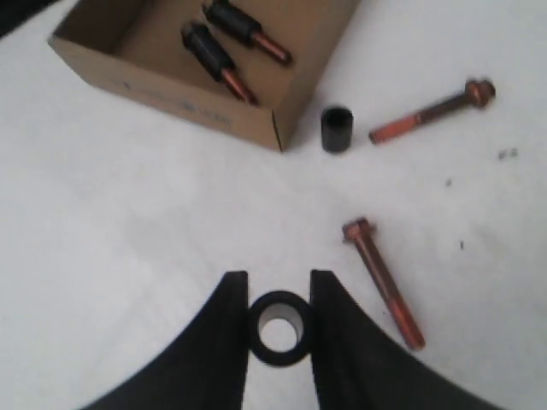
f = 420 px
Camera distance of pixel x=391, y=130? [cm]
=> 23.7cm.
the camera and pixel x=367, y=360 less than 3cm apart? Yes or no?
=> No.
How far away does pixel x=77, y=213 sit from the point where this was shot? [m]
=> 0.259m.
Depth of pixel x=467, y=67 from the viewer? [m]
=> 0.255m.
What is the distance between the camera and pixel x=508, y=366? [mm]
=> 209mm.
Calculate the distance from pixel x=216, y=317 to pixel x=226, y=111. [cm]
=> 14.9cm.
